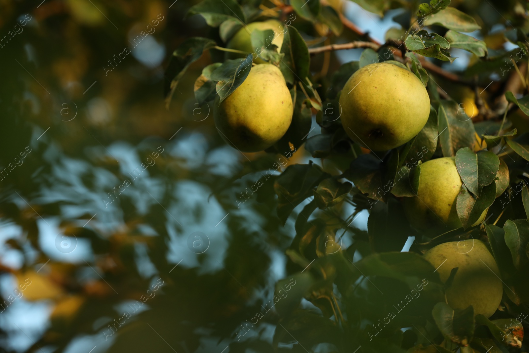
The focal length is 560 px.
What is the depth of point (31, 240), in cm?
64.2
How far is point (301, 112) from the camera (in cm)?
49.5
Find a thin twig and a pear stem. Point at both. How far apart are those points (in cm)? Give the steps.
Thin twig: pixel (344, 46), depth: about 52.2 cm
Pear stem: pixel (230, 50), depth: about 48.4 cm
Offset across the image: about 10.5 cm
Depth offset = 52.2 - 48.4 = 3.8 cm
Straight-line distance = sqrt(offset across the image^2 + depth offset^2) = sqrt(10.5^2 + 3.8^2) = 11.2 cm
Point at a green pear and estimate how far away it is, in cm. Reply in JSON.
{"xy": [384, 106], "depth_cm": 42.2}
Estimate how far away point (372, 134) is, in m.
0.438
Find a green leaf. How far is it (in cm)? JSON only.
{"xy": [398, 267], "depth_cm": 37.3}
